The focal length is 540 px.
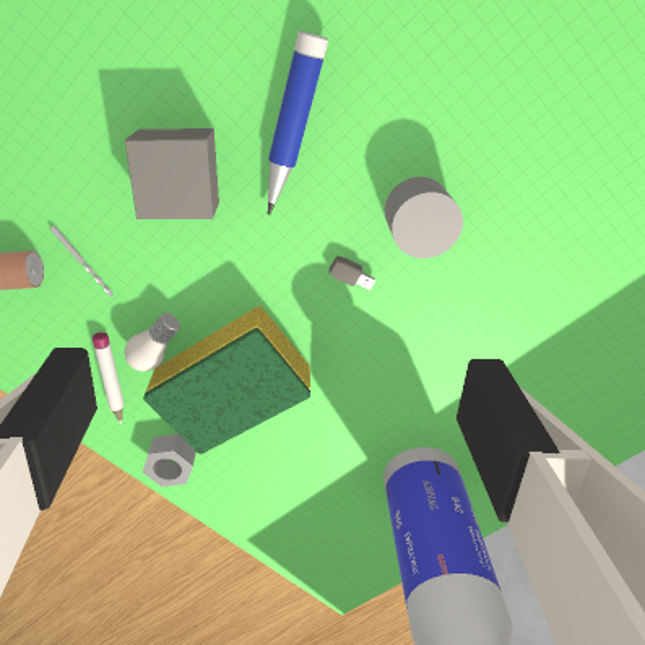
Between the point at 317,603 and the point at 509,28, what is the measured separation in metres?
1.955

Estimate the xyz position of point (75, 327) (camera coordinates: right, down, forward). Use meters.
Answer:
(-0.189, 0.003, 0.400)

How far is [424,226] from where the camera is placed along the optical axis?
1.096 ft

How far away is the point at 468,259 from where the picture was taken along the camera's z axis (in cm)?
38.4

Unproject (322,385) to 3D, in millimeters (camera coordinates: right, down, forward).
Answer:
(-1, 50, 436)

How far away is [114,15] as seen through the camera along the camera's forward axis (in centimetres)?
29.4

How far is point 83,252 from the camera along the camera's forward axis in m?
0.368

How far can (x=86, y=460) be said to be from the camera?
153.5cm

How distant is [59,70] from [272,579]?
5.980ft

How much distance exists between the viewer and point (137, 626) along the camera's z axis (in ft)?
6.409

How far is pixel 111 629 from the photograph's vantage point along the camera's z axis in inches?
77.21

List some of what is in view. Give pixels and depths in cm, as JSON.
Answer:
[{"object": "bulb", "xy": [151, 343], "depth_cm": 38.2}, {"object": "plug", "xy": [350, 273], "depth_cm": 37.3}, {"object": "cylinder", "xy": [423, 218], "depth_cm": 33.1}, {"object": "sponge", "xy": [229, 382], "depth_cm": 38.5}, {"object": "marker", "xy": [294, 111], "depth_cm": 31.0}, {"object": "block", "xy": [173, 173], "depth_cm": 31.1}]

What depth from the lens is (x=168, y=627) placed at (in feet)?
6.436
